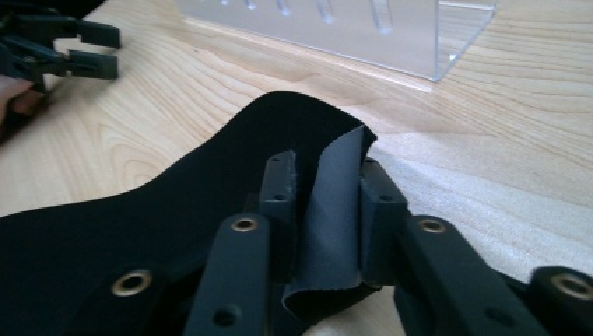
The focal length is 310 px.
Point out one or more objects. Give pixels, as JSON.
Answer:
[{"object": "clear rack", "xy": [350, 28]}]

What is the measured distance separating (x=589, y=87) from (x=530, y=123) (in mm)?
29

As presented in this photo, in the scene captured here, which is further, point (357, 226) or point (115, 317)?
point (357, 226)

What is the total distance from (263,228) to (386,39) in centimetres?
13.7

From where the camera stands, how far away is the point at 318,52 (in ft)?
0.704

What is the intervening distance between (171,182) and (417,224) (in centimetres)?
15.9

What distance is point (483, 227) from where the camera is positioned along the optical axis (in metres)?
0.118

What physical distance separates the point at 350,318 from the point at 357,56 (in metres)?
0.152

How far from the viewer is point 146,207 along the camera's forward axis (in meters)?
0.185

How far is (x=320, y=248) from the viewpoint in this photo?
0.083 m

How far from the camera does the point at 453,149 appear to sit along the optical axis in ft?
0.457

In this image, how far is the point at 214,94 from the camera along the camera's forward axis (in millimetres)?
232

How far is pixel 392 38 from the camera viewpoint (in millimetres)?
160

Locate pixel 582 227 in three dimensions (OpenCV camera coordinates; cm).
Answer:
(10.1, 2.1, 10.7)

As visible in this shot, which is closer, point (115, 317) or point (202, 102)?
point (115, 317)

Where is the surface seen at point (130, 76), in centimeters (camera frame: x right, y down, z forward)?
(-16.5, -9.1, 30.3)

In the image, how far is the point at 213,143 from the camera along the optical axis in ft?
0.637

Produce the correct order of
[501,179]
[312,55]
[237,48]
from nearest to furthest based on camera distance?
[501,179]
[312,55]
[237,48]
